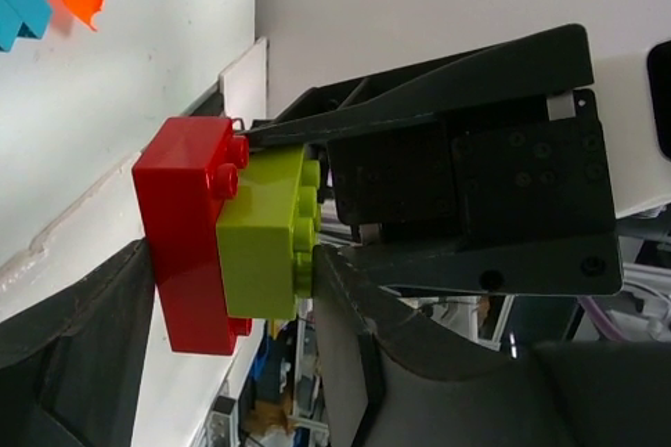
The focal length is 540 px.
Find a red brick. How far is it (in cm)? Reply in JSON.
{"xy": [180, 241], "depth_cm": 14.2}
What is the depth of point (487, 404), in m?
0.045
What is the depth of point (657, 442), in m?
0.030
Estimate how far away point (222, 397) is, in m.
0.867
